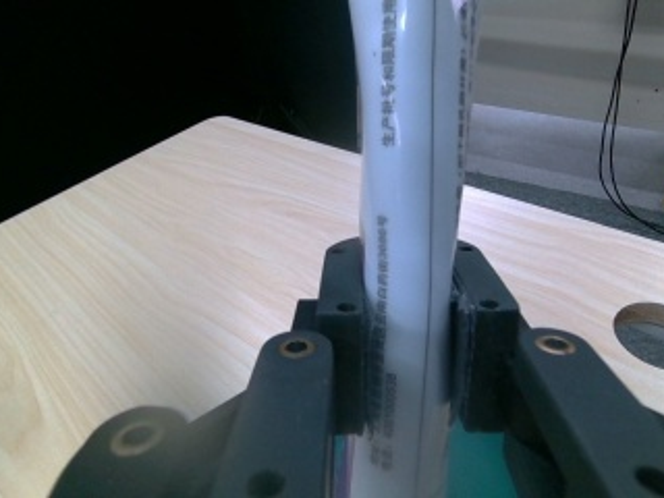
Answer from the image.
What is the depth value of pixel (94, 316)? (Unit: inches) Roughly is fine. Just the number.
Answer: 14
I want to know how far pixel (94, 316) is from pixel (322, 69). (Unit: inches) Roughly is fine. Just the number.
Answer: 48
Estimate the camera's range to pixel (579, 34). (Unit: inches) Roughly is fine. Just the number.
Answer: 46
Where along the depth axis is pixel (505, 272), counting from the camera? (Unit: inches) Roughly is fine. Just the number.
Answer: 12
Which is closer: pixel (92, 407), pixel (507, 25)?
Answer: pixel (92, 407)
Please tell me the depth of pixel (322, 69) as seen from the camera. (Unit: inches) Roughly is fine. Just the number.
Answer: 55
